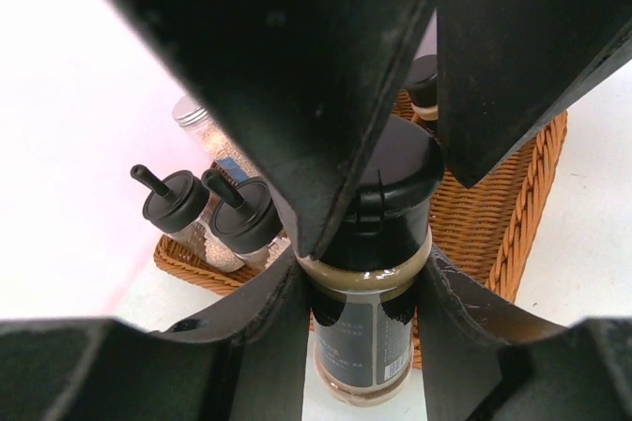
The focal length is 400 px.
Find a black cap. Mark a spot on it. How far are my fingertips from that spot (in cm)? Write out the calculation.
Where the fingertips would meet: pixel (366, 245), depth ≈ 14.9 cm
Black cap: pixel (176, 201), depth ≈ 38.2 cm
Forward = object depth - fingertip depth = 38.2 - 14.9 = 23.3 cm
Right of the fingertips ≈ -18.3 cm
Down from the fingertips ≈ -1.4 cm
Distance = √(forward² + right² + down²) = √(23.3² + (-18.3)² + (-1.4)²) = 29.7 cm
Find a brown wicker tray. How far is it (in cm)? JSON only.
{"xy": [485, 217], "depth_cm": 34.1}
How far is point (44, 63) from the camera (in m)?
0.47
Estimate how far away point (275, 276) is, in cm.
10.3
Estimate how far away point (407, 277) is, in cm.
10.8
